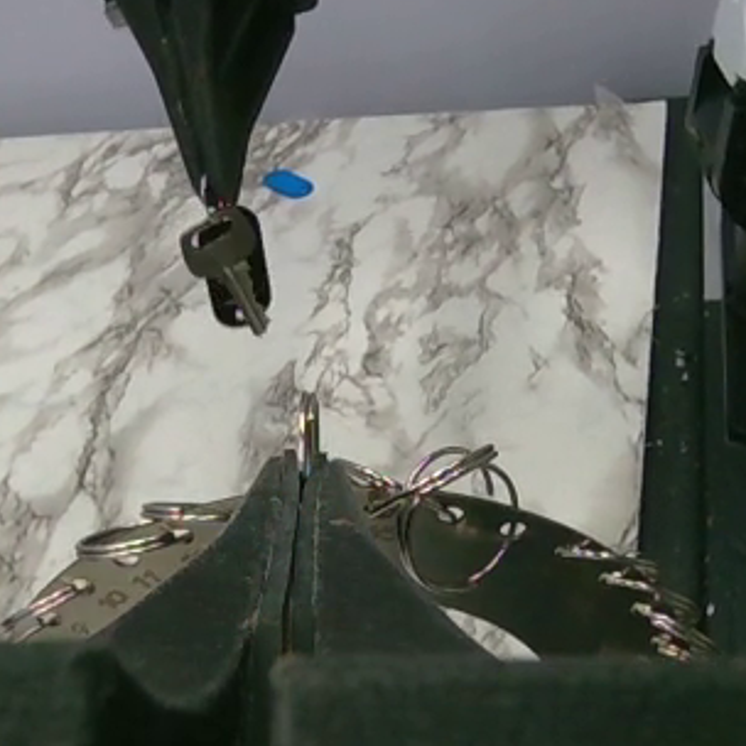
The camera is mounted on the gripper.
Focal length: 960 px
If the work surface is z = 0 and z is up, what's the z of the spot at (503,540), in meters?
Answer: 0.246
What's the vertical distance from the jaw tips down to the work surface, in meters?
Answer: 0.265
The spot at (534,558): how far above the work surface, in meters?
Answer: 0.241
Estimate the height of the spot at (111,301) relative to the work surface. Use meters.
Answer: 0.000
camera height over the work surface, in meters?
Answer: 0.374
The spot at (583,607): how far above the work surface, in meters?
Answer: 0.230
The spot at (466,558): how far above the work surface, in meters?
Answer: 0.246
